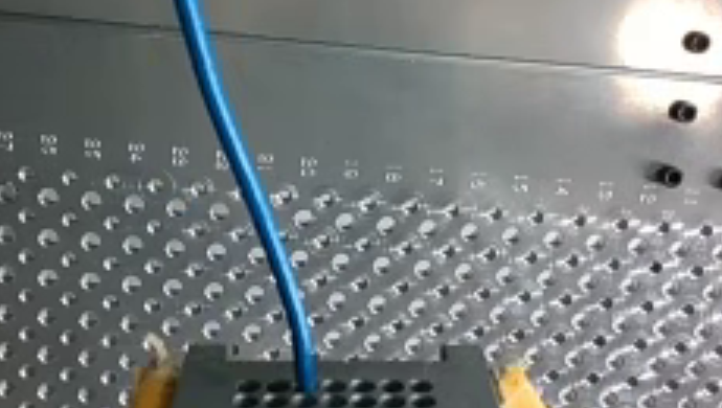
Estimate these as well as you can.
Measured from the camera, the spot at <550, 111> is 0.440 m away.
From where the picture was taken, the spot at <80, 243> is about 0.443 m away.
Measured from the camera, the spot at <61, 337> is 0.454 m away.
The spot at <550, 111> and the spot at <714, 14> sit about 0.080 m from each other.
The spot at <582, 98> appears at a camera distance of 0.439 m.
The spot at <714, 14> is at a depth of 0.433 m.
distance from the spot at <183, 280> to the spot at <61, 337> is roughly 0.068 m
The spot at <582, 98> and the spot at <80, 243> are 0.243 m apart.
